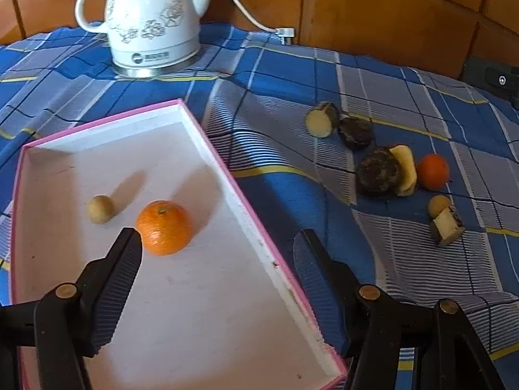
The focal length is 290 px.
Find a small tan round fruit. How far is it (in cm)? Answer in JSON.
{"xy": [101, 208], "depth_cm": 22.3}
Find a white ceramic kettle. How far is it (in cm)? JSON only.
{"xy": [152, 24], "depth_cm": 37.4}
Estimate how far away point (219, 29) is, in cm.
55.6
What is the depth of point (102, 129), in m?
0.299
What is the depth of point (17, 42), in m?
0.625
